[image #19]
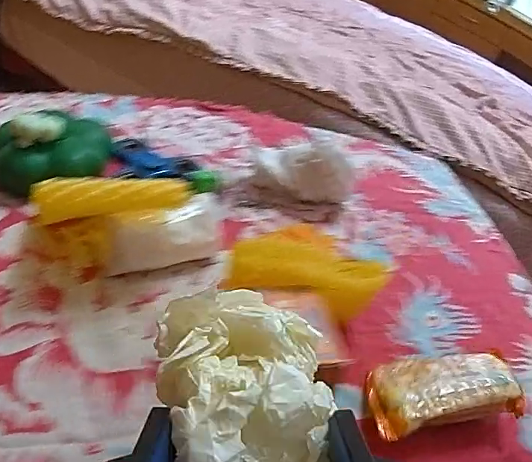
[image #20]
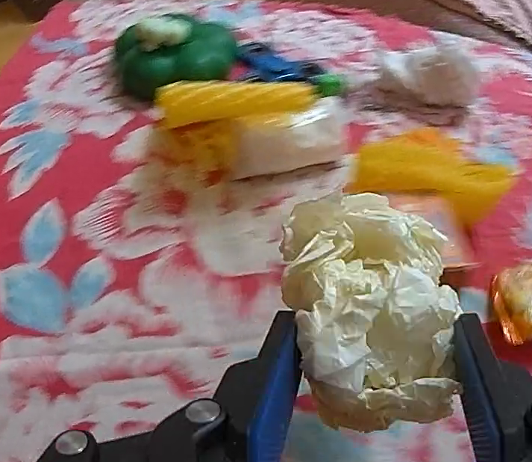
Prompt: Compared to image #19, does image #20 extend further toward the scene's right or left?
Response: left

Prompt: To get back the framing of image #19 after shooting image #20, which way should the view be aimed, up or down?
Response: up

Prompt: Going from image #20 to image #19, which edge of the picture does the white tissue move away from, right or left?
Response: right

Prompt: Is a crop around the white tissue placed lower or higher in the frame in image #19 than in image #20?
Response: lower

